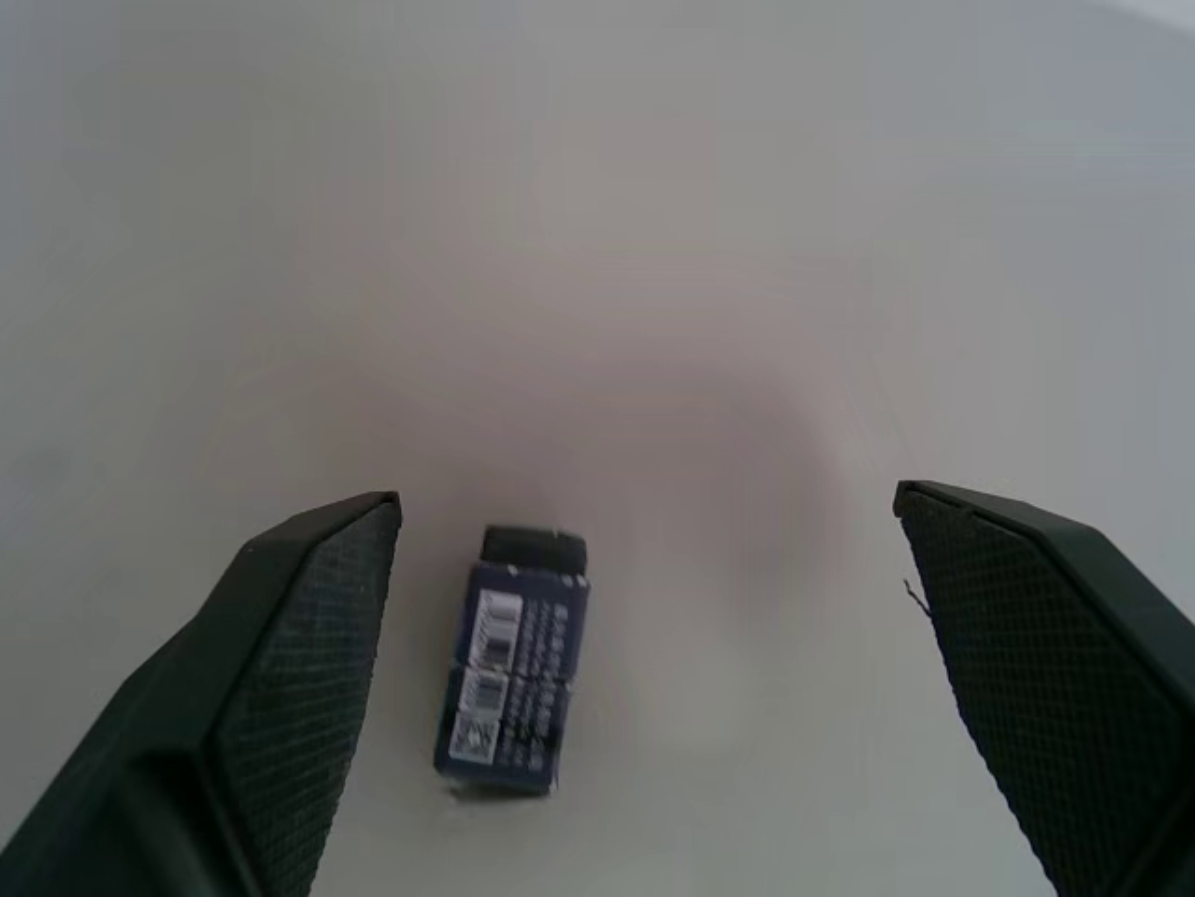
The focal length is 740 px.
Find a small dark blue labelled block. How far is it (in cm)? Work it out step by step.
Position in the image: (514, 666)
Opposite edges: (492, 786), (537, 529)
Span in pixels = √((537 − 492)² + (786 − 529)²) = 261 px
Physical span ≈ 3.3 cm
Distance = focal length × physical span ÷ span in pixels = 740 × 3.3 ÷ 261 = 9.4 cm
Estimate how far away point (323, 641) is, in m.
0.074
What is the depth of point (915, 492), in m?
0.099
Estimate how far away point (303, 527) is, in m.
0.079
